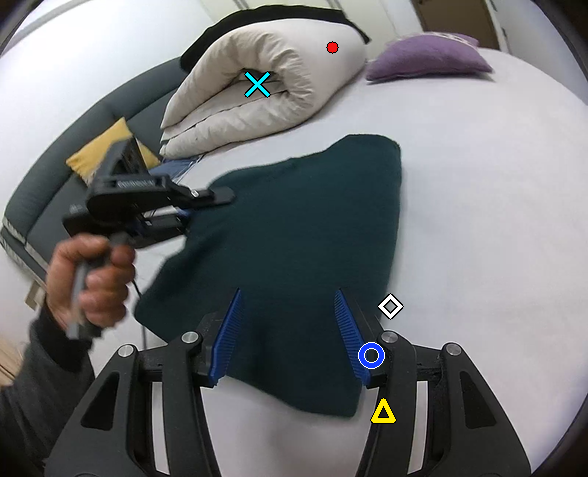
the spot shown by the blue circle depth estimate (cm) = 7.0
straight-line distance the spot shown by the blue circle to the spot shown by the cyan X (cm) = 72.2
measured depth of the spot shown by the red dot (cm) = 55.4
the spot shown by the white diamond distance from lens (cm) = 16.2
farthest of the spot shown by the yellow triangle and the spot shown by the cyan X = spot shown by the cyan X
